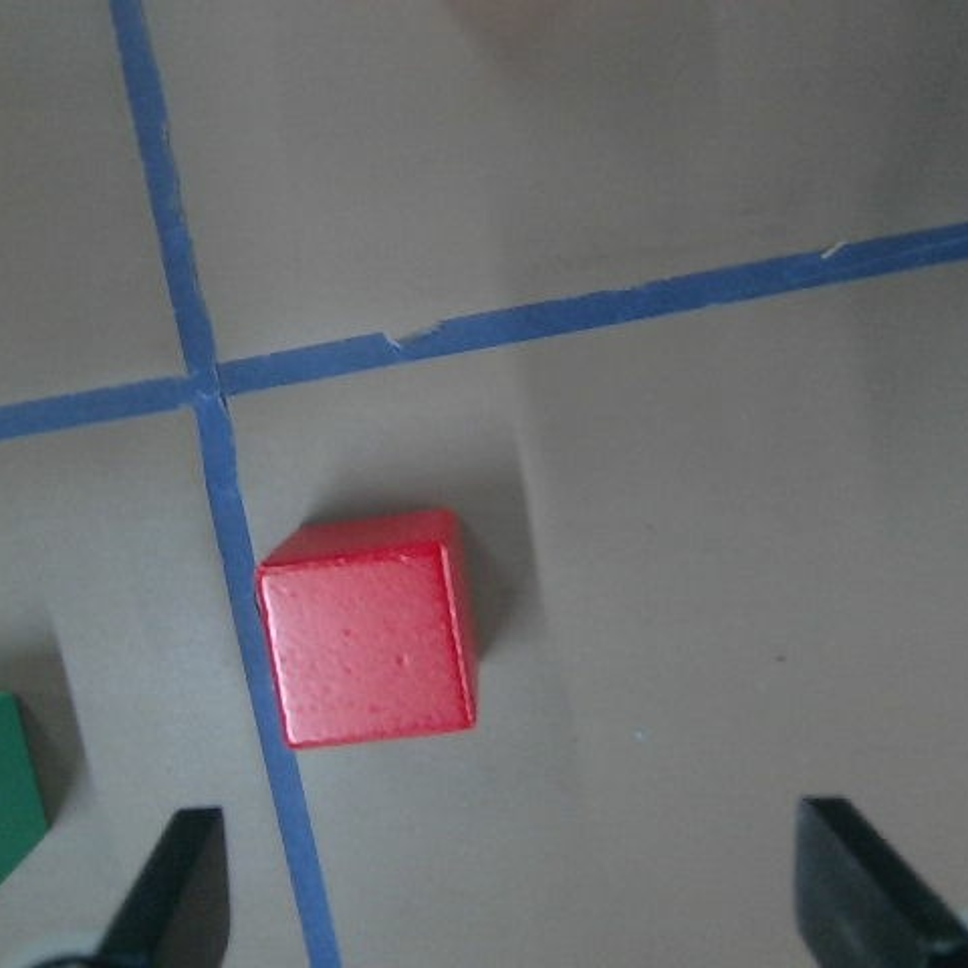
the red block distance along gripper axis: 0.072 m
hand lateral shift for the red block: 0.029 m left
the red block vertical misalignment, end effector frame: 0.017 m up
